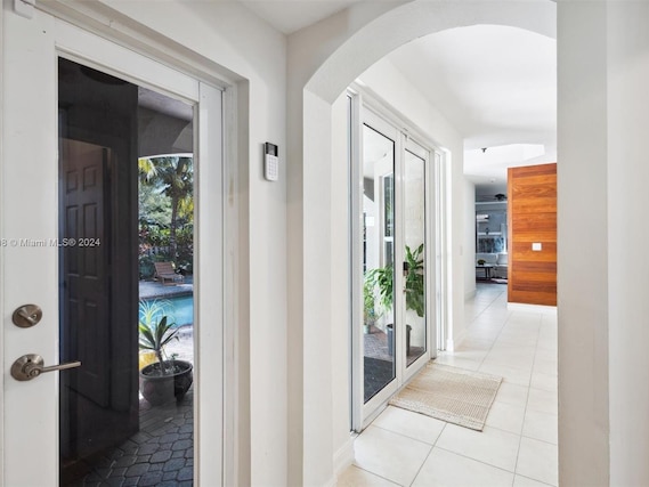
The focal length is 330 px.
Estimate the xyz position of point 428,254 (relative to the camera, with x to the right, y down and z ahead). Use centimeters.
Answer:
(121, 13, 387)

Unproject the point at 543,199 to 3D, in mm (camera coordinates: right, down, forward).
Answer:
(3963, -806, 6057)

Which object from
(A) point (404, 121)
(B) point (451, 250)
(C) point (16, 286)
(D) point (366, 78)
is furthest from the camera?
(B) point (451, 250)

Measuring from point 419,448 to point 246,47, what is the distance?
2.55m

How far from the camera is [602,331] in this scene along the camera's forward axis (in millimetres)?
969

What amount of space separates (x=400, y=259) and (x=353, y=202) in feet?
3.32

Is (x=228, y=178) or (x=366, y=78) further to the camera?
(x=366, y=78)

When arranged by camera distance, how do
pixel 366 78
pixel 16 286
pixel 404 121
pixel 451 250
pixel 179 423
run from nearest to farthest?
pixel 16 286, pixel 179 423, pixel 366 78, pixel 404 121, pixel 451 250

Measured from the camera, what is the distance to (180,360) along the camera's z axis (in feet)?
4.70

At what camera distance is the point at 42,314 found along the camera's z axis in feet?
3.31

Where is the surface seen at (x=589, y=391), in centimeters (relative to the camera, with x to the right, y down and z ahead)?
(78, 44, 99)

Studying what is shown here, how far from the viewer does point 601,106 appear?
96cm

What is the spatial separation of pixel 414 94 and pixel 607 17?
222cm

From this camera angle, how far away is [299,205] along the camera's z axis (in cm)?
166

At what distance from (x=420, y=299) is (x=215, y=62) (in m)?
3.09

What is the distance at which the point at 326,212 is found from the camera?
5.94ft

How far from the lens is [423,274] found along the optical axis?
12.3 ft

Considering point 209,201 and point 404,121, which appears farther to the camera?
point 404,121

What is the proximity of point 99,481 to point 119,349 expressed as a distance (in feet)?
1.52

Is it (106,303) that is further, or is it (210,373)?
(210,373)

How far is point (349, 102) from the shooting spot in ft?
7.59

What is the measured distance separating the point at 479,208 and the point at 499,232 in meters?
1.05

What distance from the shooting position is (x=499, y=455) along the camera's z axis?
2116mm
